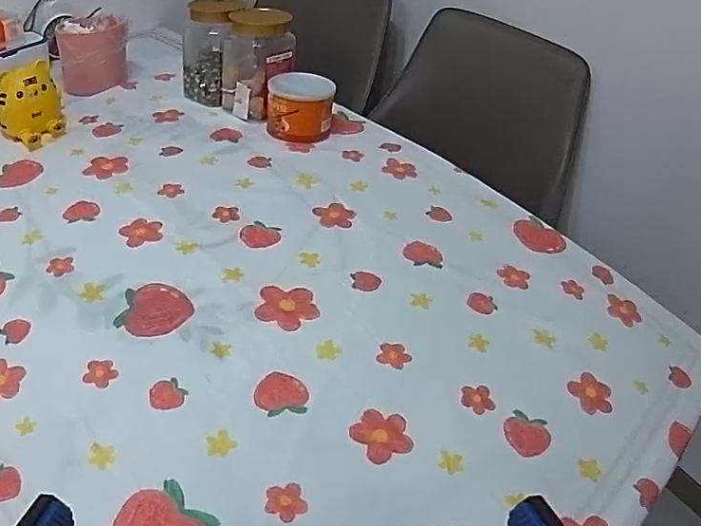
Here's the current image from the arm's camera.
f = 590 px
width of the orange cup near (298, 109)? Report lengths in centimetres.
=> About 10 cm.
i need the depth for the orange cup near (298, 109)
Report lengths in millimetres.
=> Roughly 834 mm from the viewpoint.
